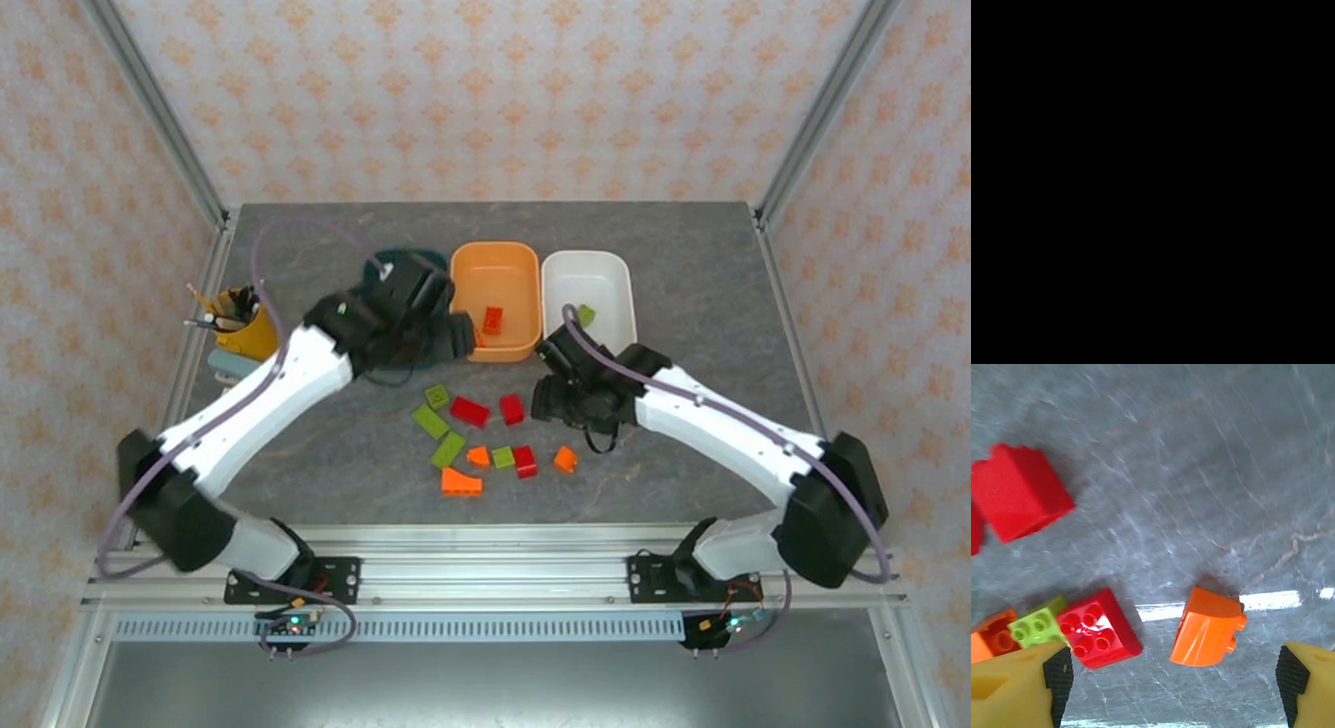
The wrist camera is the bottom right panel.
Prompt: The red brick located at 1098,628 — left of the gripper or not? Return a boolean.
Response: true

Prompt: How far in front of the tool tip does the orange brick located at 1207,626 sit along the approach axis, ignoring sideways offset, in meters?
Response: 0.047 m

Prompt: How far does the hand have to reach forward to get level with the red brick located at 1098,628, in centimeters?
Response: 6.4 cm

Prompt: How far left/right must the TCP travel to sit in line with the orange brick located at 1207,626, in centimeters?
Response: right by 1.7 cm

